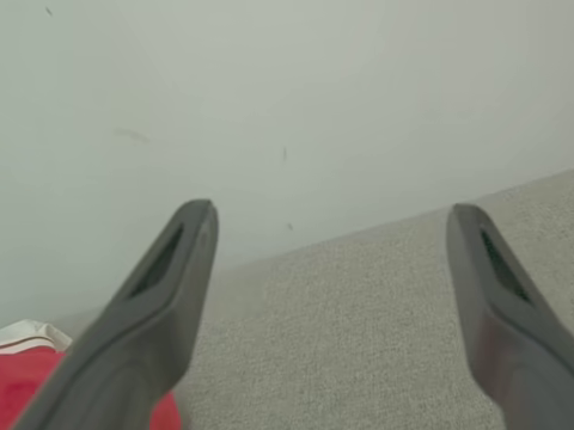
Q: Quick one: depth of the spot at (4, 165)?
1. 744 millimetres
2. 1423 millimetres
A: 1.
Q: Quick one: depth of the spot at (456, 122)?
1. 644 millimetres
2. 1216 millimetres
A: 1.
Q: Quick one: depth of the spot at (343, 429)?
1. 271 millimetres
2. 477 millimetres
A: 1.
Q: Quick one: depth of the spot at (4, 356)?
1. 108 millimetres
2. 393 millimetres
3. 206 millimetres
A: 2.
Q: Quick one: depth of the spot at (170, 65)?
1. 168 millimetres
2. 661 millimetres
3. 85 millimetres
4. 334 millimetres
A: 2.
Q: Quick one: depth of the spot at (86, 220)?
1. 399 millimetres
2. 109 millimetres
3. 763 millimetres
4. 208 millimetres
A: 3.
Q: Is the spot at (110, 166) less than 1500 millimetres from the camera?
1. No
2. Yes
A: 2.
